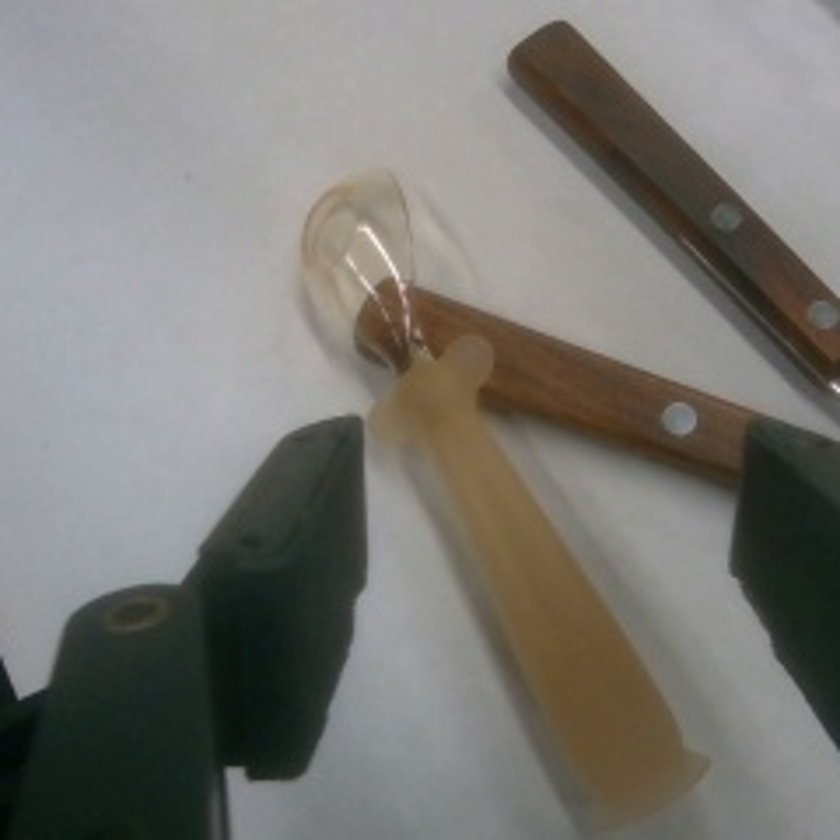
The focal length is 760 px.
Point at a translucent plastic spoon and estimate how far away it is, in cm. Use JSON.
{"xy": [600, 698], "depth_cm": 12.0}
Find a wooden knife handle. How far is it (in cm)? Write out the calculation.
Pixel: (561, 71)
Edges: (666, 225), (716, 176)
Apparent size = √((716 - 666)² + (225 - 176)²) = 70 px
Real size ≈ 1.4 cm
Distance = focal length · real size / apparent size = 760 · 1.4 / 70 = 15.2 cm
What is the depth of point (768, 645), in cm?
13.2
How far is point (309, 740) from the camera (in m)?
0.075
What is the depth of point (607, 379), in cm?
13.7
